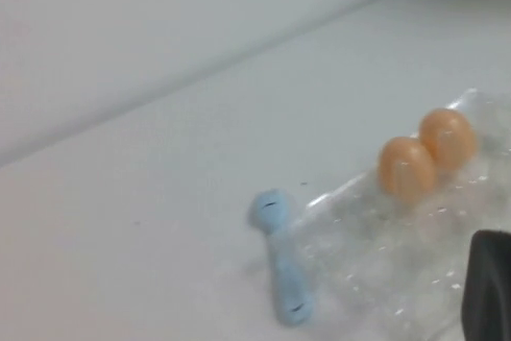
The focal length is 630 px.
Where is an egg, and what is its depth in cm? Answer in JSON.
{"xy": [448, 137], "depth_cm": 51.0}
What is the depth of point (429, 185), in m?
0.51
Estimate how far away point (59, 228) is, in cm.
61.6
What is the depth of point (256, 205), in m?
0.56
